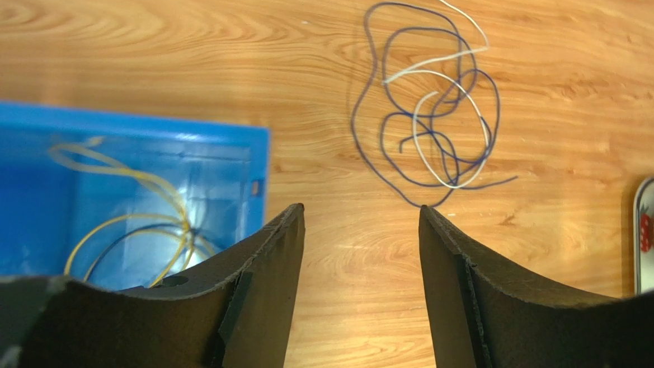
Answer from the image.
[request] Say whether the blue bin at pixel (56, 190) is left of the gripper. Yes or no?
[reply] Yes
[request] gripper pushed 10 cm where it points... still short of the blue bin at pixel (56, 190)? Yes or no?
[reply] No
